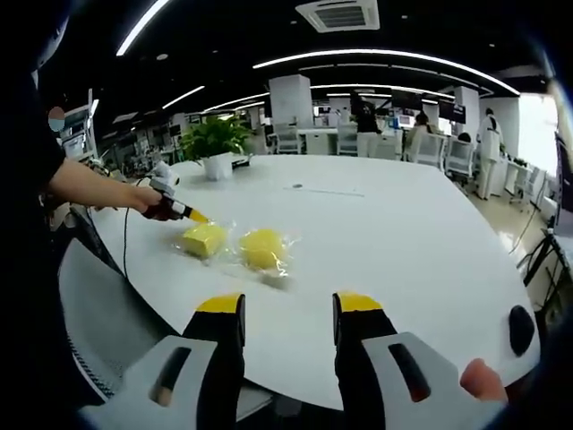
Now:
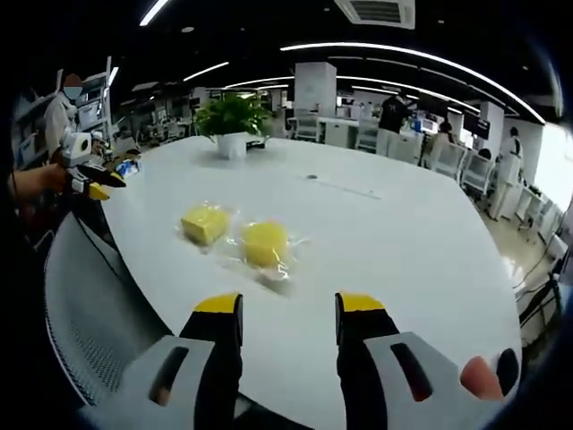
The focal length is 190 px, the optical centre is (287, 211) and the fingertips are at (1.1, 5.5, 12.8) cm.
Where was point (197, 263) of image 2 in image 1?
[200, 274]
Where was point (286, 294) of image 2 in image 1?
[286, 289]
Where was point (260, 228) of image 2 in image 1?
[257, 235]
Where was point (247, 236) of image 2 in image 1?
[245, 243]
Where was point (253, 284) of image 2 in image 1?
[255, 284]
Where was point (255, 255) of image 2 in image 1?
[255, 259]
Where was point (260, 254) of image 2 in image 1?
[259, 258]
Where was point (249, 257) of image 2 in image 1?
[249, 261]
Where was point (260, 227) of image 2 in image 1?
[257, 234]
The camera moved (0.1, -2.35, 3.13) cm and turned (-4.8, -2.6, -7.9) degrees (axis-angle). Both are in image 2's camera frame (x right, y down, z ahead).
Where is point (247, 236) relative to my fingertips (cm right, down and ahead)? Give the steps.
In image 1: (245, 243)
Lens distortion: too large to triangulate
Estimated depth ≈ 32.5 cm
Right of the camera ≈ -7.1 cm
Down from the camera ≈ 4.2 cm
From the fingertips = (right, down, depth) − fingertips = (-7.1, 4.2, 32.5) − (1.1, 5.5, 12.8) = (-8.2, -1.3, 19.7) cm
Is that point where the fingertips would close? no
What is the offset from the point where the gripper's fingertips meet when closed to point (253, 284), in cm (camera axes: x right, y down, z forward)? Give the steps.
In image 1: (255, 284)
Lens distortion: small
Without the rotation = (255, 284) rotated by (4.8, 2.6, 7.9) degrees = (256, 262)
Shift in y = 262 − 284 = -22 px
Pixels from centre = 262 − 211 = 51 px
Depth = (focal length × move down − pixels from centre × move ahead) / shift = (190 × (-2.35) − 51 × 3.13) / (-22) = (-446.5 − 159.63) / (-22) = -606.13 / (-22) = 27.6 cm
Right of the camera ≈ -5.3 cm
Down from the camera ≈ 11.2 cm
From the fingertips = (right, down, depth) − fingertips = (-5.3, 11.2, 27.6) − (1.1, 5.5, 12.8) = (-6.4, 5.7, 14.8) cm
Is that point where the fingertips would close? no
